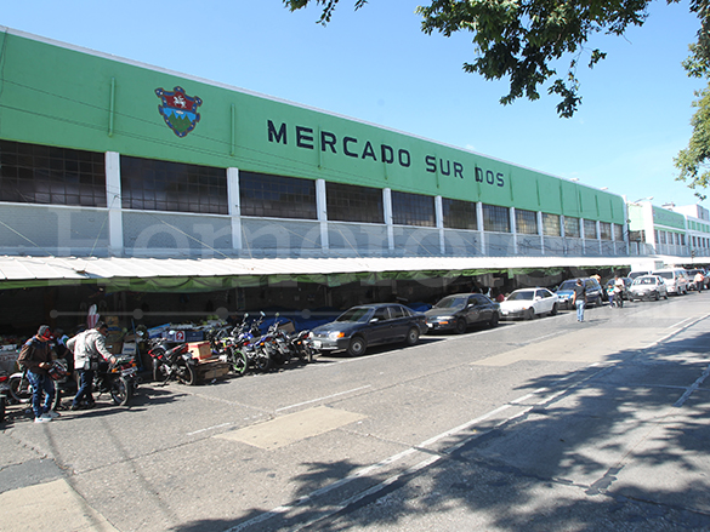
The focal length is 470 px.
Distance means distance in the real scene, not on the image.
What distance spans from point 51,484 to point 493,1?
843cm

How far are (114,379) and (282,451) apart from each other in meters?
5.10

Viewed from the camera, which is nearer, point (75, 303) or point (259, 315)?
point (75, 303)

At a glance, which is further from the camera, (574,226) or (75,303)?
(574,226)

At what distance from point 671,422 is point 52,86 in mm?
17912

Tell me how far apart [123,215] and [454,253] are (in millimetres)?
19183

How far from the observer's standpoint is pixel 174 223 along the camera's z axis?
16.9 metres

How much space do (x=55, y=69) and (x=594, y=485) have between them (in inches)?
703

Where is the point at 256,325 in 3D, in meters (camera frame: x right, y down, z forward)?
(-3.23, 1.95, 15.33)

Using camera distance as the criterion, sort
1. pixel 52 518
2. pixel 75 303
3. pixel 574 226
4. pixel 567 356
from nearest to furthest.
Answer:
pixel 52 518
pixel 567 356
pixel 75 303
pixel 574 226

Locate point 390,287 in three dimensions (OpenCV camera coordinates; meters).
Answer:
(1.89, 1.17, 25.13)

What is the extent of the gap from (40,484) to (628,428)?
7.01m

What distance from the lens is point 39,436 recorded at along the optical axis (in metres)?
7.16

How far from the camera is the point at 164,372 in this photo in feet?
38.2

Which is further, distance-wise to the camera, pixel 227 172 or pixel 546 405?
pixel 227 172

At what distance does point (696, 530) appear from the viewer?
3.57 meters

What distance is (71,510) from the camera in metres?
4.45

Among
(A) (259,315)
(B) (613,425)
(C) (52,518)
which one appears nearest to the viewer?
(C) (52,518)

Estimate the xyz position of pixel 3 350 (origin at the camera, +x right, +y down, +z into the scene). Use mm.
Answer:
(-7872, 1899, 10415)

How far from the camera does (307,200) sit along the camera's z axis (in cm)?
2121

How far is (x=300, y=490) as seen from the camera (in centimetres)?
466

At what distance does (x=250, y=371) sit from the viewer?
12591mm

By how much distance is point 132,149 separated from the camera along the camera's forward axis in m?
16.1
